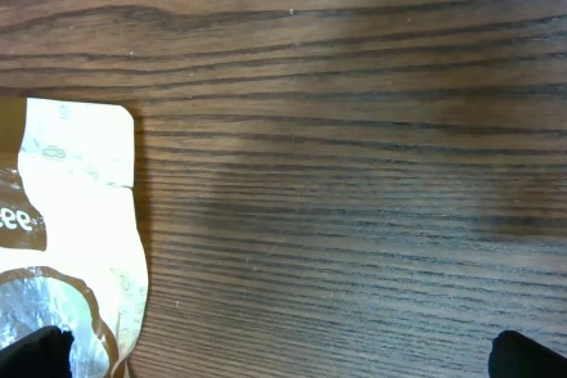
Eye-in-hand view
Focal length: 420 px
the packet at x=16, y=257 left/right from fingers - left by 4.6 in
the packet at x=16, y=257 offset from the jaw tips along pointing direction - 3.0 in
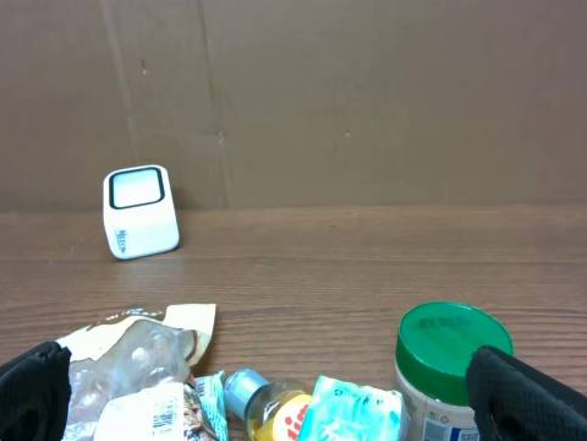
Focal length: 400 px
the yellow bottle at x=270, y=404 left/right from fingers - left by 0.2 in
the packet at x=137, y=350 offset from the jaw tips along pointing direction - 6.1 in
